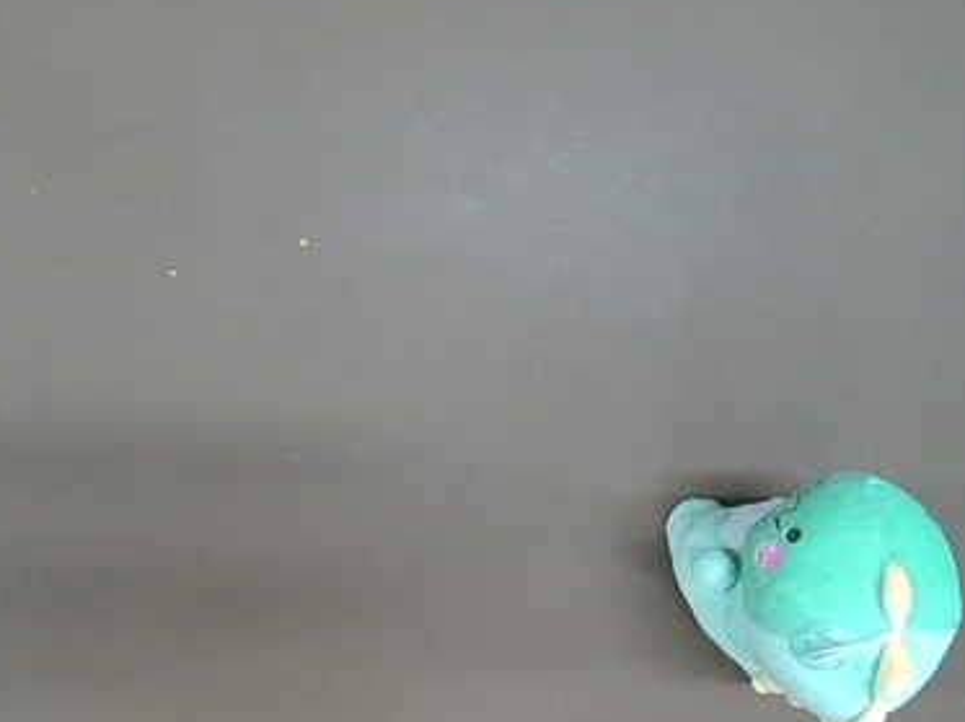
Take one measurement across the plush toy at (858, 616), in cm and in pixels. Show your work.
Physical span ~ 13.8 cm
Opposite edges: (745, 503), (926, 684)
Span in pixels = sqrt((926 - 745)**2 + (684 - 503)**2) = 256 px
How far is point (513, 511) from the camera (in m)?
0.648
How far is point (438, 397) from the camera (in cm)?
63.6
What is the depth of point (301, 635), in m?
0.664
